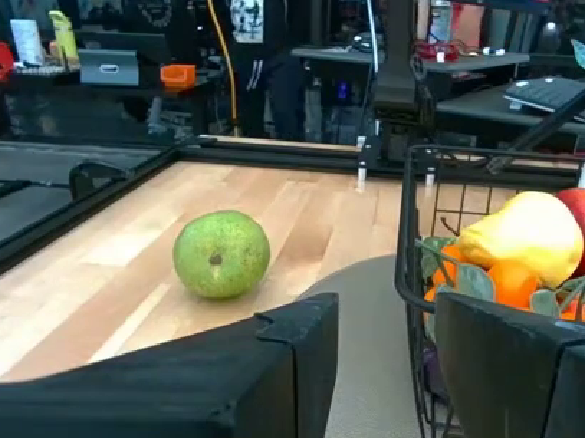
**Question:** How far back from the lens is point column 151, row 84 (metres)?
**Answer:** ~2.05 m

**Question:** point column 112, row 137 or point column 111, row 328 nearer to camera
**Answer:** point column 111, row 328

**Question:** How far is point column 6, row 63 from me, looking through this camera (metres)?
**Answer:** ~2.37 m

**Question:** Which one is more distant from the lens: point column 447, row 276 or point column 220, row 119?
**Answer:** point column 220, row 119

**Question:** Find the depth of point column 199, row 66. Give it in metres.
**Answer:** ~2.36 m

